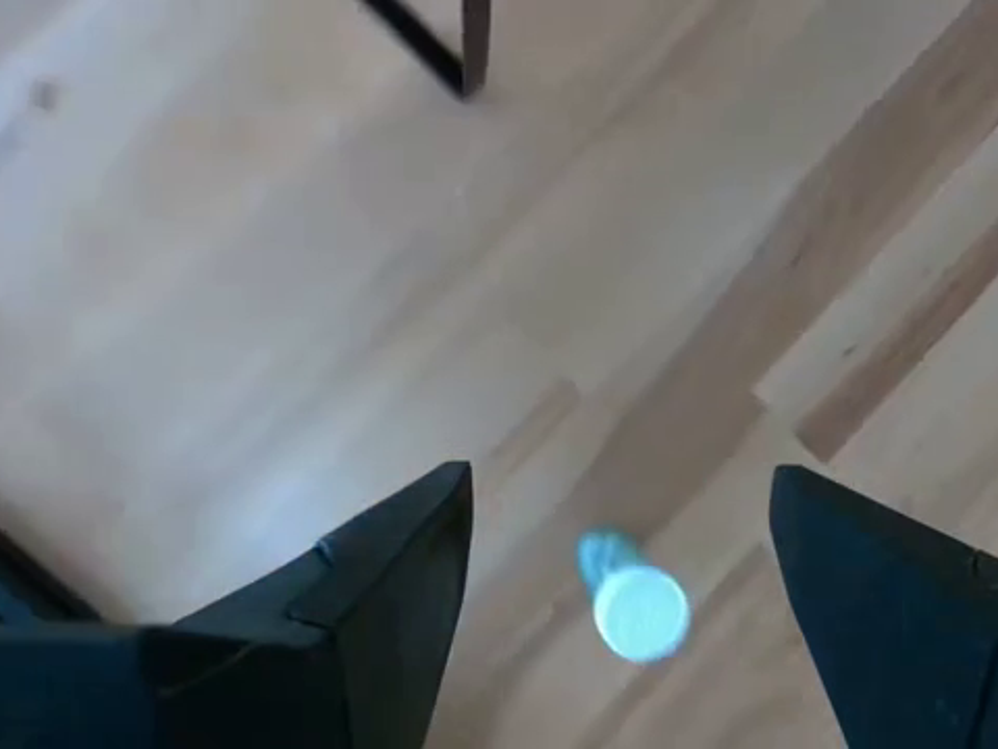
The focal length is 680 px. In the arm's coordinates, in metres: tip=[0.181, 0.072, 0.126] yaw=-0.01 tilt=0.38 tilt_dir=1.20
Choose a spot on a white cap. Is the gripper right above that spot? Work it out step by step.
White cap: pixel (641, 606)
Spot straight below the gripper: (548, 434)
Error right in the image: about 0.020 m
Error up in the image: about -0.045 m
Image right, in the arm's axes = (cos(yaw), sin(yaw)) = (cos(-0.01), sin(-0.01)) = (1.000, -0.010)
Image up, in the arm's axes = (-sin(yaw), cos(yaw)) = (0.010, 1.000)
Move = error right * image right + error up * image up = 0.020 * (1.000, -0.010) + (-0.045) * (0.010, 1.000) = (0.020, -0.045) m
New position = tip + move = (0.181, 0.072) + (0.020, -0.045) = (0.201, 0.027) m
Length of the move = sqrt(0.020^2 + (-0.045)^2) = 0.049 m
Lined up (within 0.02 m)? 0.049 >= 0.02, so no
